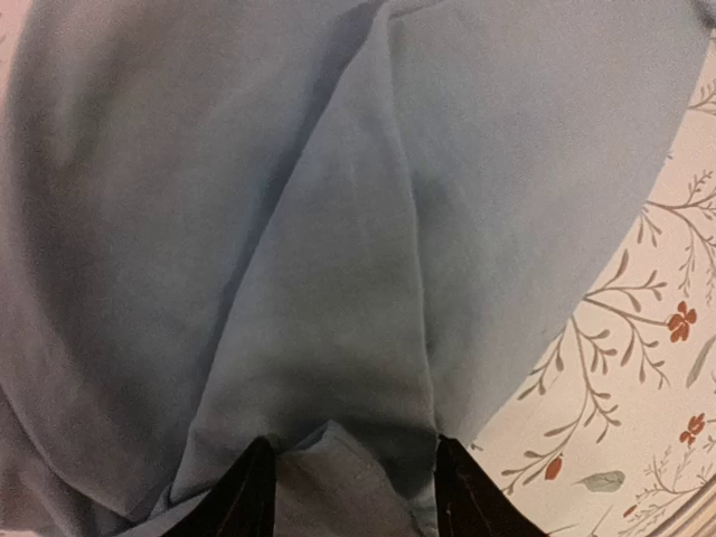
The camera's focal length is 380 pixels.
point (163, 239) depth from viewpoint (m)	0.091
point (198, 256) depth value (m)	0.092
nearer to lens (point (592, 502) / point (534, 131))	point (534, 131)
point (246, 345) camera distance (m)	0.089
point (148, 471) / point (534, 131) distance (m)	0.155
